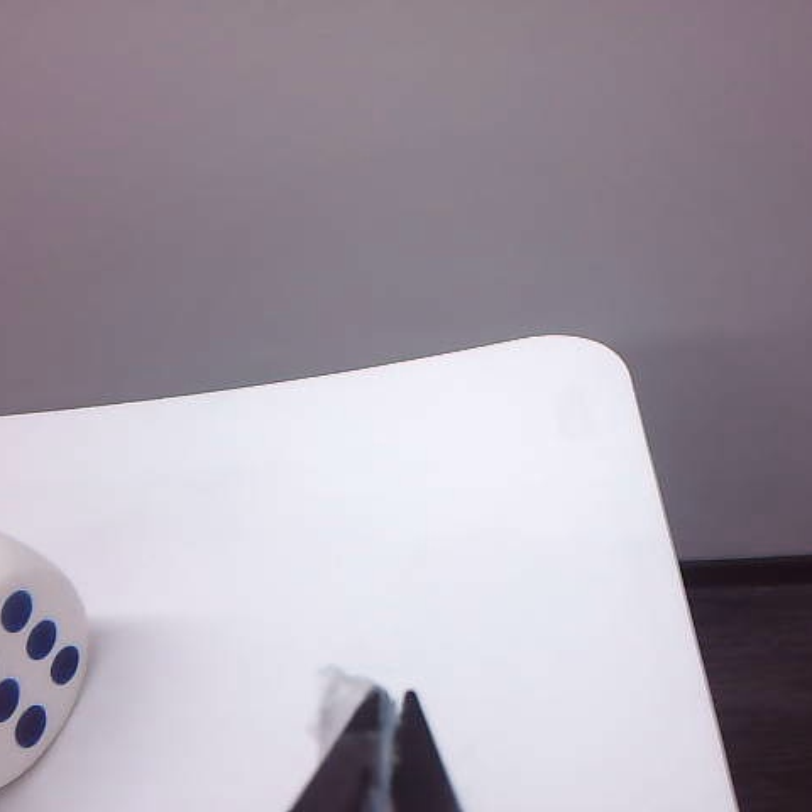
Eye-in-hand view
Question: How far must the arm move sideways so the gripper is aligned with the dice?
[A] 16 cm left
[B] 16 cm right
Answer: [A] 16 cm left

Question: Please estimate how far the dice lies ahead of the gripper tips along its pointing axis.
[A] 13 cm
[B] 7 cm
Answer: [A] 13 cm

